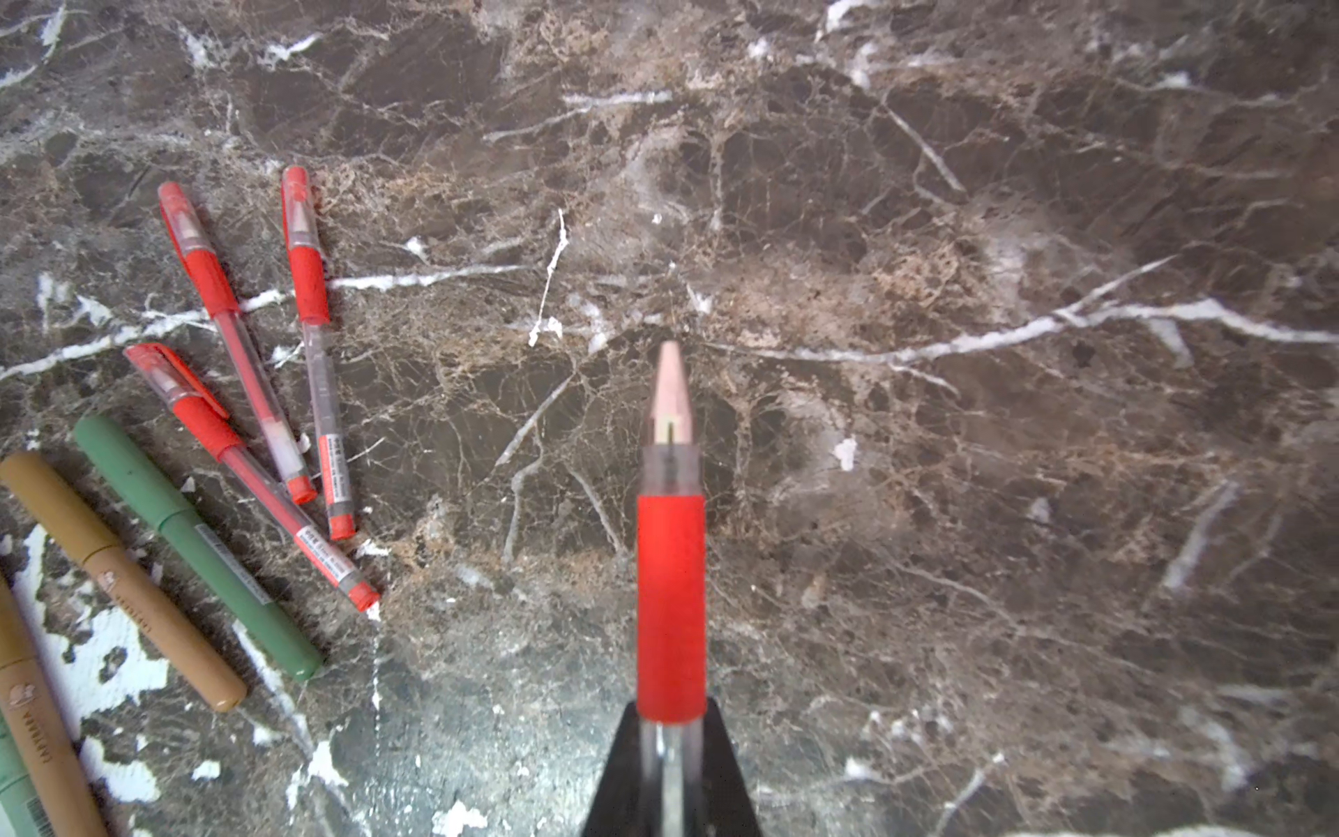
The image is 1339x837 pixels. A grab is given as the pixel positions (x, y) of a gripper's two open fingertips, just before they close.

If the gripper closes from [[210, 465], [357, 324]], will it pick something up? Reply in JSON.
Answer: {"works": true}

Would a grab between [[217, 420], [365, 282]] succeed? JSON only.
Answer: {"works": false, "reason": "finger_hits_object"}

